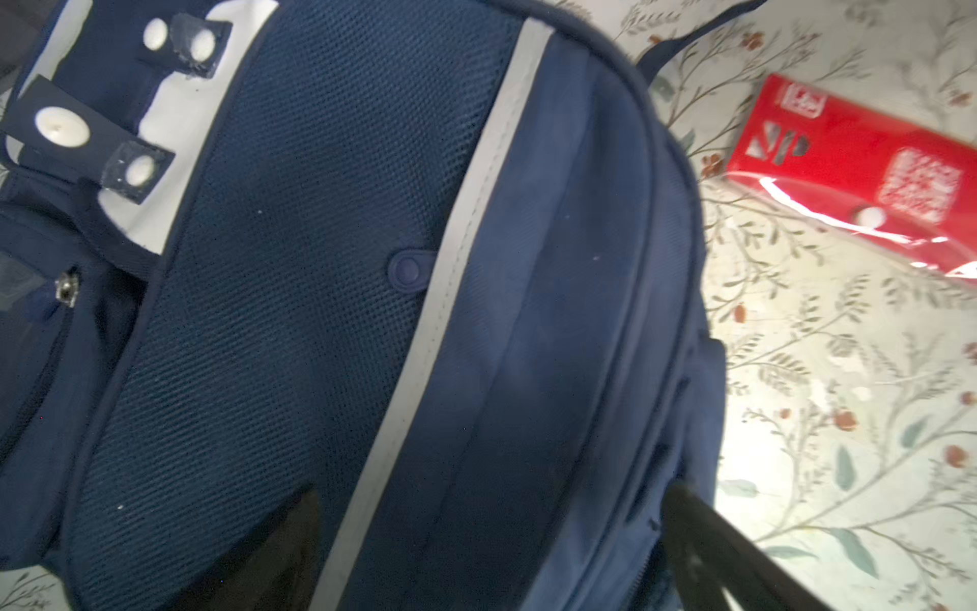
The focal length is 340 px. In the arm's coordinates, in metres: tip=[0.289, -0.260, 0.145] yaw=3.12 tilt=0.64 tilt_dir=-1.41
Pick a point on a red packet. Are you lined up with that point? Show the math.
Red packet: pixel (856, 168)
Where the gripper would land if lowered vertically: (491, 483)
Gap right in the picture: about 0.216 m
Gap up in the picture: about 0.147 m
Picture right, in the arm's axes = (cos(yaw), sin(yaw)) = (cos(3.12), sin(3.12)) = (-1.000, 0.022)
Picture up, in the arm's axes = (-sin(yaw), cos(yaw)) = (-0.022, -1.000)
Move = gap right * picture right + gap up * picture up = 0.216 * (-1.000, 0.022) + 0.147 * (-0.022, -1.000) = (-0.219, -0.142) m
Target = tip + move = (0.289, -0.260) + (-0.219, -0.142) = (0.070, -0.402) m
Distance to move = sqrt((-0.219)^2 + (-0.142)^2) = 0.261 m
Lined up (within 0.02 m)? 0.261 >= 0.02, so no
